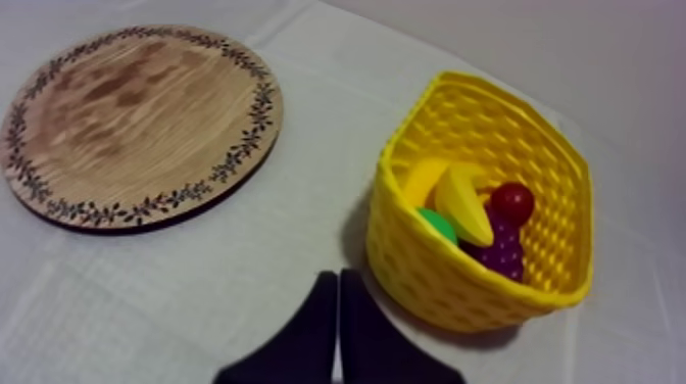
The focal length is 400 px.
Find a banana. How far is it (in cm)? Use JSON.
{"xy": [461, 207], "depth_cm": 29.9}
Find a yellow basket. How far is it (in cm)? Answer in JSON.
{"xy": [429, 272], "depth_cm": 23.6}
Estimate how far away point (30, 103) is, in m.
0.30
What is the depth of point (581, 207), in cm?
31.1
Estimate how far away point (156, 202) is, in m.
0.28
